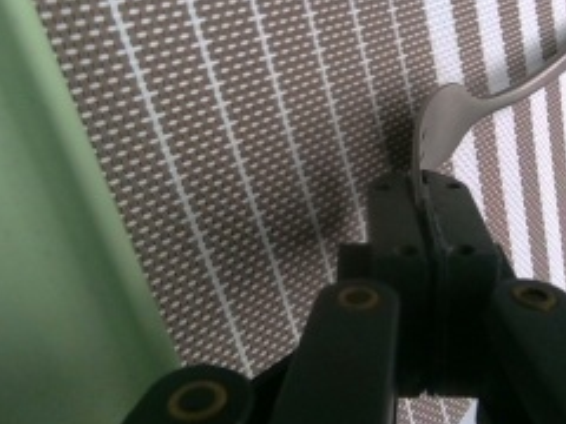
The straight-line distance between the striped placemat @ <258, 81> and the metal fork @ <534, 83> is ten centimetres.
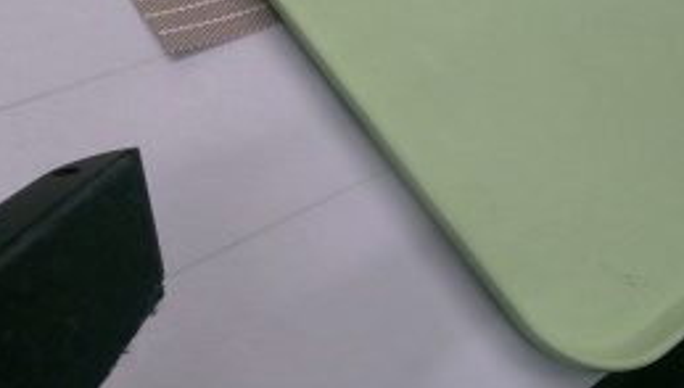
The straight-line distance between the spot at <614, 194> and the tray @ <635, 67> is eight centimetres.
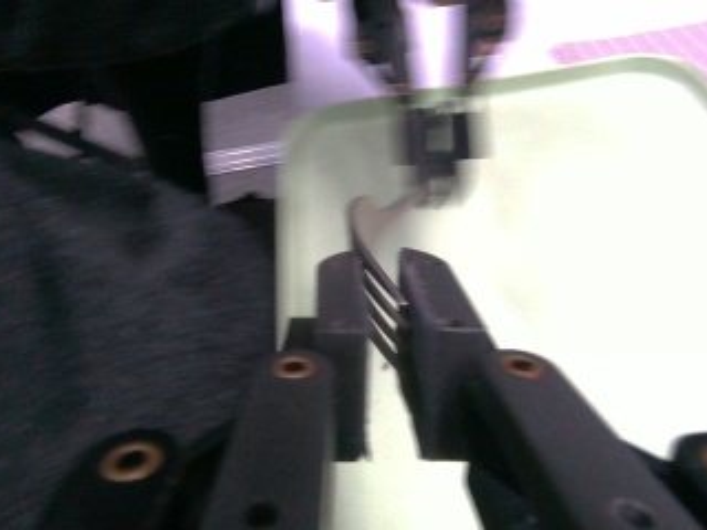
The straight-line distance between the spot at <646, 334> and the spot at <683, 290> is three centimetres.
